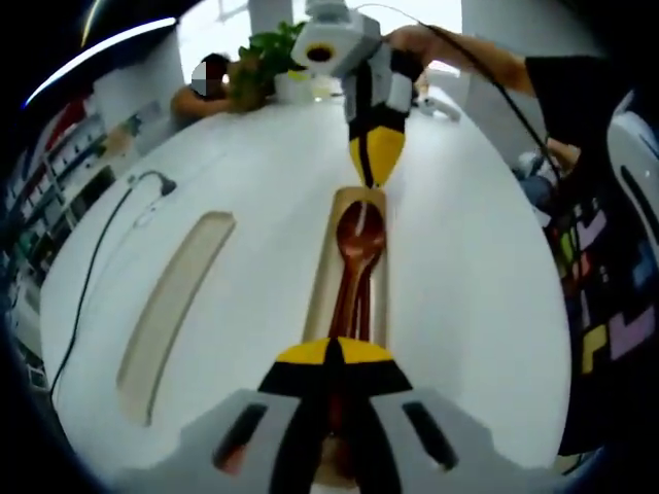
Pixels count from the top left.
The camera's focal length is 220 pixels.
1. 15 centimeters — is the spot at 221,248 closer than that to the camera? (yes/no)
no
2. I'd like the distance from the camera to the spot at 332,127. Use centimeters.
42.7 centimeters
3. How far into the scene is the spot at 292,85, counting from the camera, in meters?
0.620 meters
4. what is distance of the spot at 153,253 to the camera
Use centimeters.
19.9 centimeters
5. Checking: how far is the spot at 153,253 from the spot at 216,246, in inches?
4.1 inches
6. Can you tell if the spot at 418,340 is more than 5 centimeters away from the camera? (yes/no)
yes
